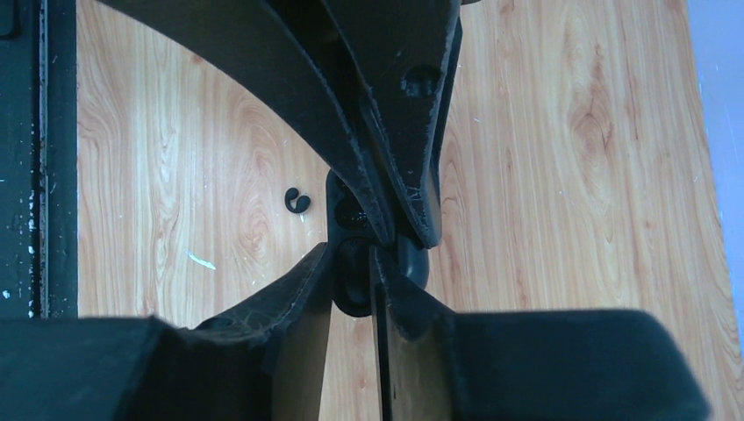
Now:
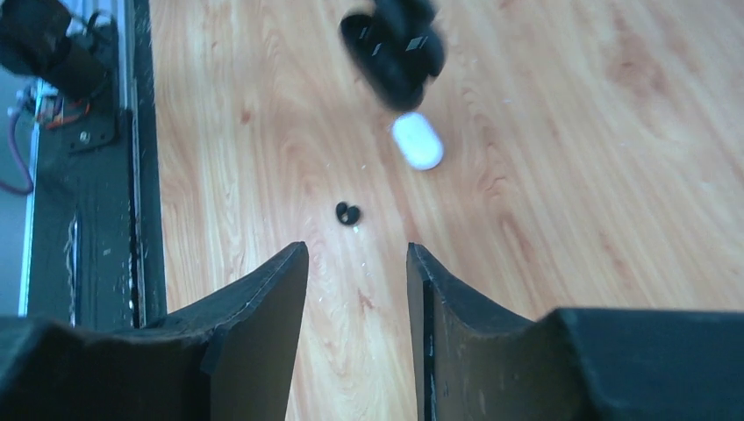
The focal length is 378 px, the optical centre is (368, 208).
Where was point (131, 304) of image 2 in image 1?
[31, 249]
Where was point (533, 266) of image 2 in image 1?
[456, 287]
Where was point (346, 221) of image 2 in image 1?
[294, 208]
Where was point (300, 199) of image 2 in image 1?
[248, 172]
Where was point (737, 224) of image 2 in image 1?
[617, 282]
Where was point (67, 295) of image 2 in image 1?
out of view
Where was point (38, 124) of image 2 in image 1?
out of view
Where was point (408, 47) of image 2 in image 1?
moved
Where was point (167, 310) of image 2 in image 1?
[78, 264]
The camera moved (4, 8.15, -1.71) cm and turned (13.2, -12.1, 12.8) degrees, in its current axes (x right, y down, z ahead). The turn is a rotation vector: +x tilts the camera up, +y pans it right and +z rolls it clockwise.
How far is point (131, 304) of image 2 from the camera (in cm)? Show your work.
In image 1: (31, 249)
Lens distortion: small
With the camera's turn undone = (31, 249) rotated by (-13.2, 12.1, -12.8) degrees = (160, 389)
Shift in y = 389 - 304 = 85 px
Pixels from centre = 389 - 208 = 181 px
Depth = (focal length × move down - pixels from centre × move ahead) / shift = (378 × 8.15 - 181 × (-1.71)) / 85 = (3080.7 - (-309.51)) / 85 = 3390.21 / 85 = 39.9 cm
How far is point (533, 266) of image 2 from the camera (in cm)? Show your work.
In image 1: (456, 287)
Lens distortion: small
With the camera's turn undone = (456, 287) rotated by (-13.2, 12.1, -12.8) degrees = (586, 359)
Shift in y = 359 - 266 = 93 px
Pixels from centre = 359 - 208 = 151 px
Depth = (focal length × move down - pixels from centre × move ahead) / shift = (378 × 8.15 - 151 × (-1.71)) / 93 = (3080.7 - (-258.21)) / 93 = 3338.91 / 93 = 35.9 cm
